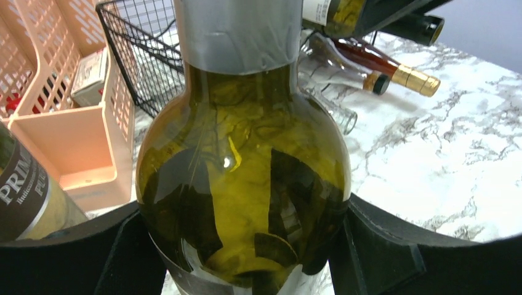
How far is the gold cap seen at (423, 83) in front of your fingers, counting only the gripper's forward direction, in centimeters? 24.5 cm.
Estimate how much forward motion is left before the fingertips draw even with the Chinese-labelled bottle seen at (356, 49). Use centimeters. 33.1 cm.
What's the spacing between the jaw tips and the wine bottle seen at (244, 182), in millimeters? 78 mm.
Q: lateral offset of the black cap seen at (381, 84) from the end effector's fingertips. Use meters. Right: 0.166 m.
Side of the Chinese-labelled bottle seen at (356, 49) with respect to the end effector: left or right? Right.
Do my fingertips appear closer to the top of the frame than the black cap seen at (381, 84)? No.
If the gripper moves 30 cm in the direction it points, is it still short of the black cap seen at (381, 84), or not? No.
